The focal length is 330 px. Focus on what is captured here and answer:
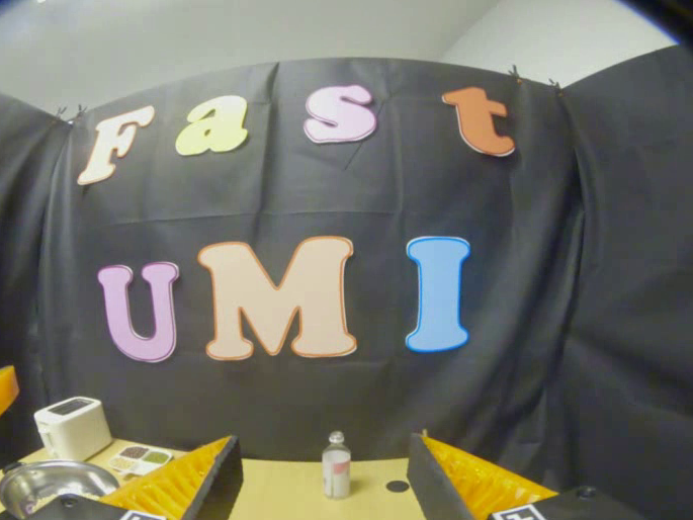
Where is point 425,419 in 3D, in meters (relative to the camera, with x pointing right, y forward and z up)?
(0.215, 0.729, -0.459)

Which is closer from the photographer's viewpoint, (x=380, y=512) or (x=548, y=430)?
(x=380, y=512)

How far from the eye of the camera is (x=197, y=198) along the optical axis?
0.770 m

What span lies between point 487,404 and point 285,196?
815 mm

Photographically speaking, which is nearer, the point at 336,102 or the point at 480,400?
the point at 480,400

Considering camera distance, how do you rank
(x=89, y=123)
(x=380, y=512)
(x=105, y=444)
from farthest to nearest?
(x=89, y=123), (x=105, y=444), (x=380, y=512)

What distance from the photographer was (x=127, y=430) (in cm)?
67.7

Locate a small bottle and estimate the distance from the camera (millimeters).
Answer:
(335, 465), 531 millimeters

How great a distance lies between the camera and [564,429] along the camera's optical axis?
2.085 ft

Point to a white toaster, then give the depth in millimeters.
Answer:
[74, 426], 521 millimeters

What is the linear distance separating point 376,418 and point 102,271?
0.889 m

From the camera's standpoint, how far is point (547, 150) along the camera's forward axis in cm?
81.3

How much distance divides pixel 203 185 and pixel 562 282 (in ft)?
3.336

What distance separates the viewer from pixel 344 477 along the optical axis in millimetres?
533

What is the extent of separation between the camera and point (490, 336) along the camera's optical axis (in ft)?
2.456

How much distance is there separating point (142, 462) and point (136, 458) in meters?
0.030

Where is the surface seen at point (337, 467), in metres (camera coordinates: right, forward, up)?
(-0.011, 0.531, -0.475)

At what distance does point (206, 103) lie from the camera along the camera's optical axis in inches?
31.92

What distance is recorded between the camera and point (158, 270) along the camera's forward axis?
2.399 feet
